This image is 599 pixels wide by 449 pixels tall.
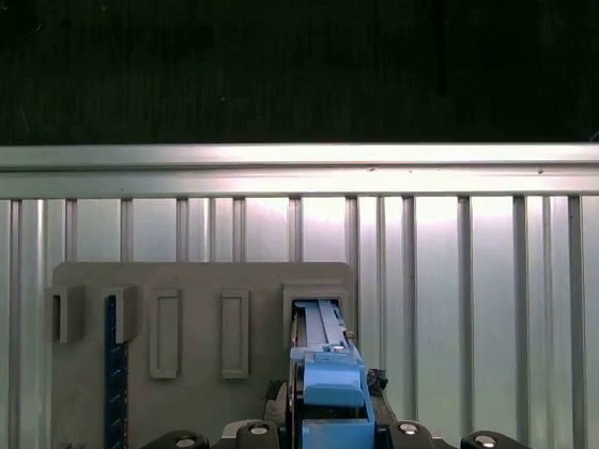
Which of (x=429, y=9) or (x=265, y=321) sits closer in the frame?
(x=265, y=321)

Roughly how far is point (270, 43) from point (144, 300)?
98.1 centimetres

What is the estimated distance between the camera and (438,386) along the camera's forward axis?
29.7cm

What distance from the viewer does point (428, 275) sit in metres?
0.297

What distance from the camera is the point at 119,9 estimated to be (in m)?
1.111

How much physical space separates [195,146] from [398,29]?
992mm

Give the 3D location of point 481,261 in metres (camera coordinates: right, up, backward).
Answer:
(0.129, -0.026, -0.298)

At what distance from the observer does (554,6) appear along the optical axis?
1116 mm

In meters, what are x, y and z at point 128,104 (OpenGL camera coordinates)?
(-0.451, 0.318, -1.107)

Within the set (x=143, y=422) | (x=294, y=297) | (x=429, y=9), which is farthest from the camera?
(x=429, y=9)

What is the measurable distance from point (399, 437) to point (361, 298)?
7.48 inches

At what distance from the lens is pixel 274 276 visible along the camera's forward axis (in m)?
0.287

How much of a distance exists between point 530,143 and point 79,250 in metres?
0.326

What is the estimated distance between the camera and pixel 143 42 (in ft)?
3.643

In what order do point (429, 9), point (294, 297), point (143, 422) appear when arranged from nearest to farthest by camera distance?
1. point (294, 297)
2. point (143, 422)
3. point (429, 9)

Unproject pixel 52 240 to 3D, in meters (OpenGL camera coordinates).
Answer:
(-0.173, -0.011, -0.295)

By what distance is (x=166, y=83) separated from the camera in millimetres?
1108

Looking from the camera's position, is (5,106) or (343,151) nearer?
(343,151)

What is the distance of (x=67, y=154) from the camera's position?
29.6cm

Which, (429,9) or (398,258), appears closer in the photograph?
(398,258)

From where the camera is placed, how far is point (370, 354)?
0.296 metres

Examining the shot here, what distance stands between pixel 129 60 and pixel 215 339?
3.439 feet

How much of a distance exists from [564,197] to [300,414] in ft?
0.863
